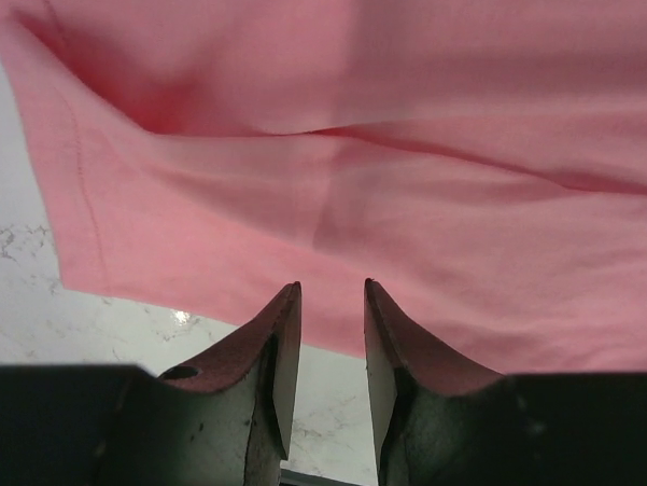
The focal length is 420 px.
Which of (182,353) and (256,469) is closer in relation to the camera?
(256,469)

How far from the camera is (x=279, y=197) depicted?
167 mm

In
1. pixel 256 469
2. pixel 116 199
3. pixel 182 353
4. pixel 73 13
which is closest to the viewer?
pixel 256 469

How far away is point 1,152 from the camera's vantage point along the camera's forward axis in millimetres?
182

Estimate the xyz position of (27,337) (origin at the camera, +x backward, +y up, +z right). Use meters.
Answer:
(-0.278, -0.062, -0.193)

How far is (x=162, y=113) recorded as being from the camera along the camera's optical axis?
155 millimetres

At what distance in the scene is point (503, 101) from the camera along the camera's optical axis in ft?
0.433

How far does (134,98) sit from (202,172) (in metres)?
0.035

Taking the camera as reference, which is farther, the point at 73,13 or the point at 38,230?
the point at 38,230

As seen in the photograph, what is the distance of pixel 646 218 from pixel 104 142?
205 millimetres

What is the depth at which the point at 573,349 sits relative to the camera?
0.199 m

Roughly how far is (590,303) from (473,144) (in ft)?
0.314

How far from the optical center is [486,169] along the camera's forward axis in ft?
0.485

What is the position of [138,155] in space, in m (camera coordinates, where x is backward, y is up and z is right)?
(-0.157, 0.032, -0.068)

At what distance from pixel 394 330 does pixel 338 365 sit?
0.149 meters

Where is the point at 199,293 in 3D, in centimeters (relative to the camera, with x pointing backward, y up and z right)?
(-21.8, -2.6, -6.3)

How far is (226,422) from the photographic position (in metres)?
0.055

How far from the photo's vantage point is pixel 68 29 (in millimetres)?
141

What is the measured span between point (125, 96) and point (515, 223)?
0.152m

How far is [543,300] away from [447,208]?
0.066 m

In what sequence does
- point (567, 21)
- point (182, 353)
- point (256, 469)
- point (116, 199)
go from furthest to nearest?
1. point (182, 353)
2. point (116, 199)
3. point (567, 21)
4. point (256, 469)

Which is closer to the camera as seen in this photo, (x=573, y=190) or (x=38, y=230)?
(x=573, y=190)

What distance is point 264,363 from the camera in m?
0.083
